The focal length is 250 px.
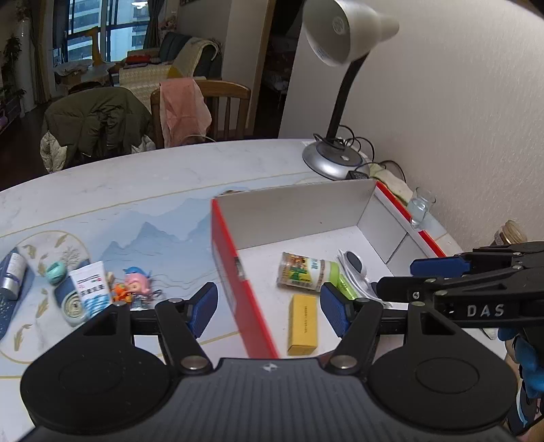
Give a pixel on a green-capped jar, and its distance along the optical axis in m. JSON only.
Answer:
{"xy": [308, 271], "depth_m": 0.326}

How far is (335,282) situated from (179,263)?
22.2cm

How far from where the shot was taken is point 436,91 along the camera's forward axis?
1.636ft

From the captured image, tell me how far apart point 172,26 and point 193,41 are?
2.428 meters

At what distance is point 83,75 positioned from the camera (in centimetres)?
223.9

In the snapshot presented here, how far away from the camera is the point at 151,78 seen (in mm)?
1913

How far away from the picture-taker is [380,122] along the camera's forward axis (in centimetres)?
70.0

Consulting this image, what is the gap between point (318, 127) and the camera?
0.974m

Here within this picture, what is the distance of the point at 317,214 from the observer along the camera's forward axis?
0.402m

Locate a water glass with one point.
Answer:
(419, 210)

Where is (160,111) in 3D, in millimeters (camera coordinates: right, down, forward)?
(-458, -487, 925)

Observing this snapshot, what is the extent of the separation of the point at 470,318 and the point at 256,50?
86.68 inches

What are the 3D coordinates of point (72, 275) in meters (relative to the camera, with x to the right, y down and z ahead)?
(-0.259, 0.064, 0.258)

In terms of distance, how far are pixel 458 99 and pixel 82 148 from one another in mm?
1465

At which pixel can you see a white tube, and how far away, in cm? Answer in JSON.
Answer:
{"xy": [91, 287], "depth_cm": 25.7}

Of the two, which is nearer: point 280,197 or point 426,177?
point 280,197

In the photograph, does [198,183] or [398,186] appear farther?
[398,186]

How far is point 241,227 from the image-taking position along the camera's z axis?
1.158ft

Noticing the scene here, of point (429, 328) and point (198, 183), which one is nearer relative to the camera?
point (429, 328)

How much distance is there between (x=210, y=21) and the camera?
5.630 feet

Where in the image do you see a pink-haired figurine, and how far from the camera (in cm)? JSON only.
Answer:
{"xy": [136, 286], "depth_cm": 28.2}

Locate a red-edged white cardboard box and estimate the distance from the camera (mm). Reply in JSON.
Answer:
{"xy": [227, 237], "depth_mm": 262}

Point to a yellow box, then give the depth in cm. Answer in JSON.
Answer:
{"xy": [302, 325], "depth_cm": 28.0}
